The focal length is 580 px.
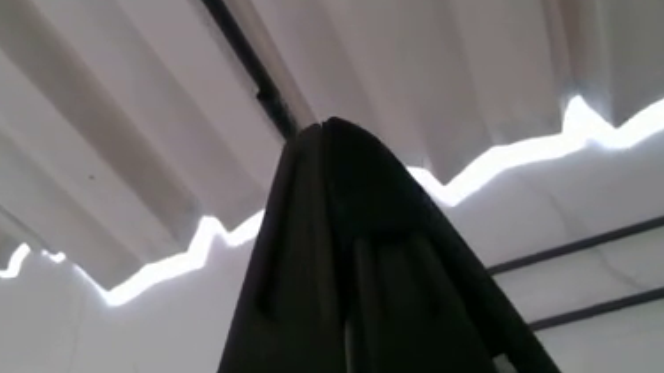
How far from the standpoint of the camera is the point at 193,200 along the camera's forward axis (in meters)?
1.49

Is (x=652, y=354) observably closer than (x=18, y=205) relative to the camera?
Yes

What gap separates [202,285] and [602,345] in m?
0.93

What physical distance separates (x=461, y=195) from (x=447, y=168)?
0.07 metres

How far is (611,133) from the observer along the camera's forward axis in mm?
1378

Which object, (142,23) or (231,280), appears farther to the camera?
(231,280)

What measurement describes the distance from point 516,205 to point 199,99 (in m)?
0.76

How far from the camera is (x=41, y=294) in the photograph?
1.71m

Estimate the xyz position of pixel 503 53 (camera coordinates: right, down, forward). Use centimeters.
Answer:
(35.3, -27.7, 122.1)

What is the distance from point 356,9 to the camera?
1.11 m

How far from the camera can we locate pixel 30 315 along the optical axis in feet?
5.50

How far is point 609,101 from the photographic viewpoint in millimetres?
1330

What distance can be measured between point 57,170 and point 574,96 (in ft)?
3.90

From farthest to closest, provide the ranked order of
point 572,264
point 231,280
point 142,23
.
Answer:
1. point 231,280
2. point 572,264
3. point 142,23

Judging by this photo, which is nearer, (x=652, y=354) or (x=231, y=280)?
(x=652, y=354)

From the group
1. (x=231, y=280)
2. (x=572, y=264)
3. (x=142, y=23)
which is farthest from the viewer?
(x=231, y=280)

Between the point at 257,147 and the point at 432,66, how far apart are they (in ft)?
1.44

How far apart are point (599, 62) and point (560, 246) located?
399 millimetres

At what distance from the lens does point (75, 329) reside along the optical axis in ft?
5.23

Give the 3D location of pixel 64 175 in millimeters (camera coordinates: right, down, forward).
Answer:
(-620, -24, 1283)

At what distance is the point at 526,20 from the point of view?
45.81 inches

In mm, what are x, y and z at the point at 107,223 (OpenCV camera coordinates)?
(-571, 95, 1421)

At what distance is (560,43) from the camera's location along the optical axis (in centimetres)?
122.4
